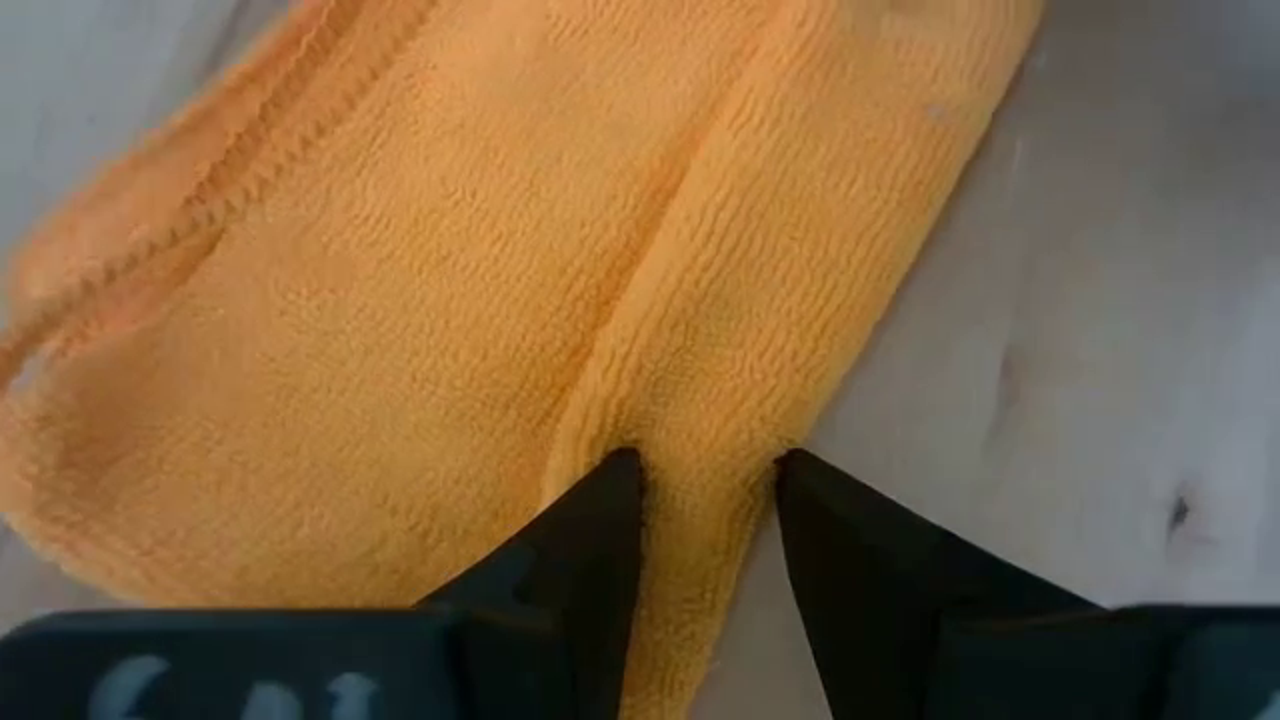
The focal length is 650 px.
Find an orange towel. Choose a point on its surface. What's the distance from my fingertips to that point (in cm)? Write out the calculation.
Where the fingertips would meet: at (705, 480), depth ≈ 11.0 cm
Orange towel: at (513, 239), depth ≈ 12.0 cm
Forward = object depth - fingertip depth = 12.0 - 11.0 = 1.0 cm
Right of the fingertips ≈ -3.5 cm
Down from the fingertips ≈ -4.3 cm
Distance = sqrt(forward^2 + right^2 + down^2) = sqrt(1.0^2 + (-3.5)^2 + (-4.3)^2) = 5.6 cm
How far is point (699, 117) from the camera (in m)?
0.122
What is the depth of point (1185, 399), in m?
0.106
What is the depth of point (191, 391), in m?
0.117
